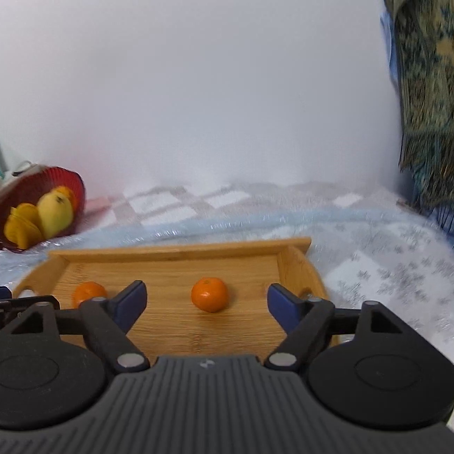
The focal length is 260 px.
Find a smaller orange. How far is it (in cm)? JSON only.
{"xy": [209, 294], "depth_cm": 23.8}
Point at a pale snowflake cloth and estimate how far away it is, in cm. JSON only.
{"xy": [403, 286], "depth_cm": 23.7}
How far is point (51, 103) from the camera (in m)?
0.539
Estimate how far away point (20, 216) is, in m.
0.355
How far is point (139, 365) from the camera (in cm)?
5.6
